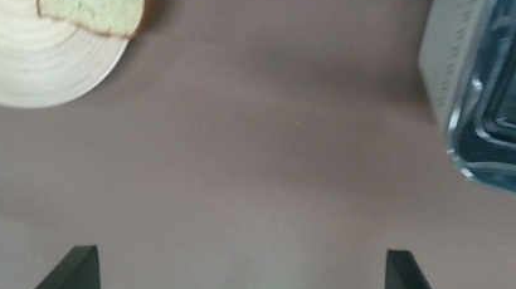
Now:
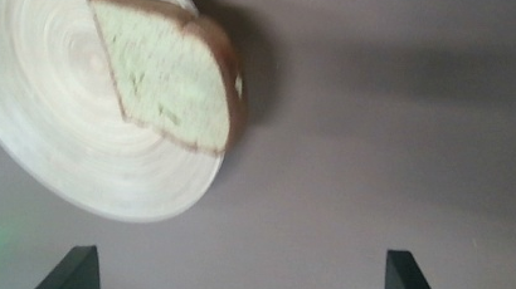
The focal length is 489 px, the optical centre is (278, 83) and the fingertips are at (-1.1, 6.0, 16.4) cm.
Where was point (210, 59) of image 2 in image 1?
out of view
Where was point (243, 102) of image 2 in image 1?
out of view
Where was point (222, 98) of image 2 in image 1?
out of view
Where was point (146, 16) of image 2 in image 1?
out of view
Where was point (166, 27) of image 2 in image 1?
out of view
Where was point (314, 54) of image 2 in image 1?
out of view
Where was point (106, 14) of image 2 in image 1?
out of view
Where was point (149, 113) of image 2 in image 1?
[67, 9]
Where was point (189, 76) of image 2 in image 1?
out of view
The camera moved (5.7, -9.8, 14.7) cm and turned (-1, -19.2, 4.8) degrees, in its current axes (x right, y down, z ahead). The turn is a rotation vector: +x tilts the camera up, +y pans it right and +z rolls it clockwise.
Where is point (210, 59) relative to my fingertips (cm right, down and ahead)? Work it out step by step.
In image 1: out of view, so can't triangulate
Estimated depth ~ 31.0 cm
Right of the camera = (x - centre x) * depth / focal length = (210 - 278) * 31.0 / 489 = -4.3 cm
Down from the camera = (y - centre y) * depth / focal length = (59 - 83) * 31.0 / 489 = -1.5 cm
From the fingertips = (right, down, depth) - fingertips = (-4.3, -1.5, 31.0) - (-1.1, 6.0, 16.4) = (-3.2, -7.5, 14.6) cm
Is that point where the fingertips would close? no
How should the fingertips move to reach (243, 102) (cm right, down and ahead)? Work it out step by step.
In image 1: out of view, so can't triangulate
Estimated depth ~ 33.0 cm
Right of the camera = (x - centre x) * depth / focal length = (243 - 278) * 33.0 / 489 = -2.4 cm
Down from the camera = (y - centre y) * depth / focal length = (102 - 83) * 33.0 / 489 = 1.3 cm
From the fingertips = (right, down, depth) - fingertips = (-2.4, 1.3, 33.0) - (-1.1, 6.0, 16.4) = (-1.3, -4.7, 16.6) cm
Is that point where the fingertips would close? no
